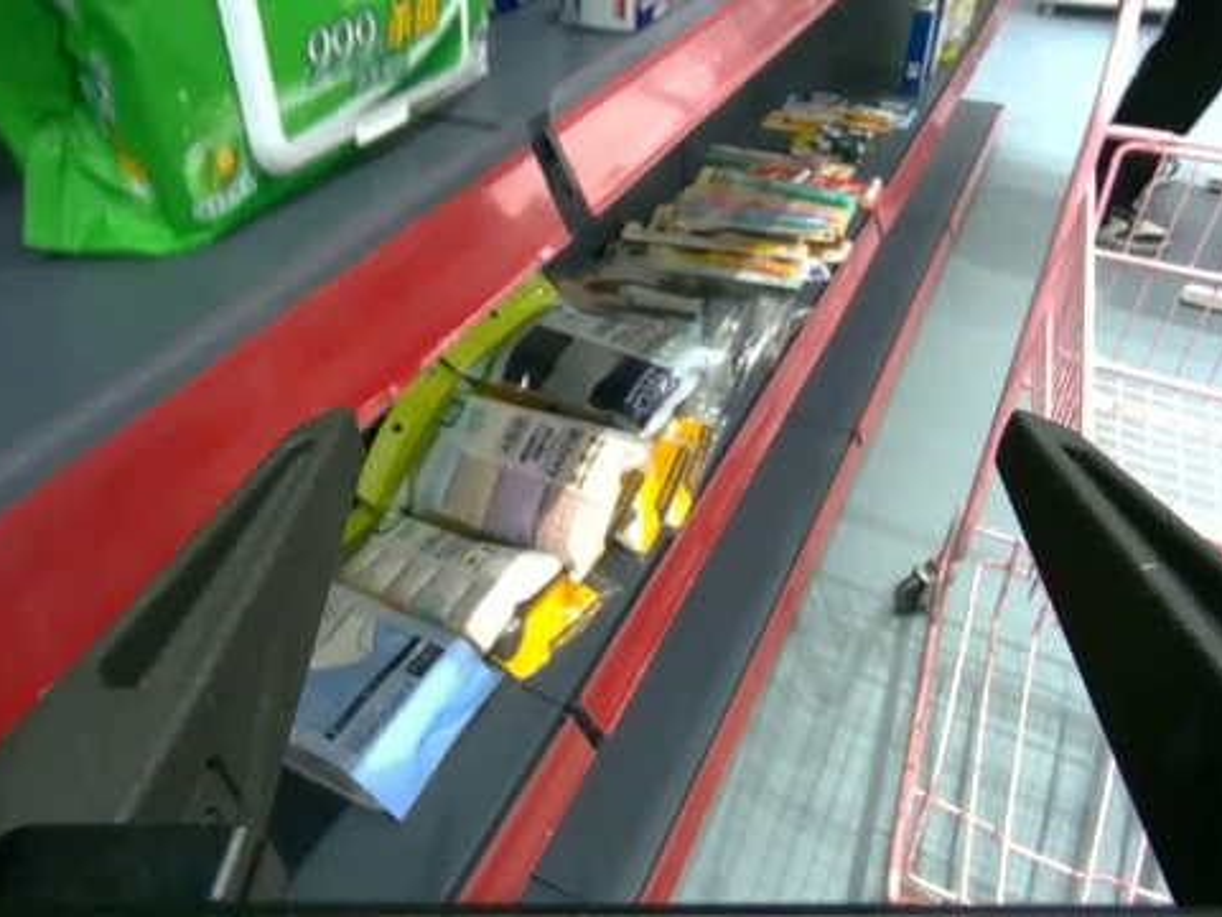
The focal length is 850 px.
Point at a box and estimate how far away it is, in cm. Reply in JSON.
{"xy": [400, 678], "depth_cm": 58.6}
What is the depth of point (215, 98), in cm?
25.1
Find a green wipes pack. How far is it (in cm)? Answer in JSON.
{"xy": [179, 105], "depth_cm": 24.4}
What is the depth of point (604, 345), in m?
0.773
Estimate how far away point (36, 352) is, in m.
0.229
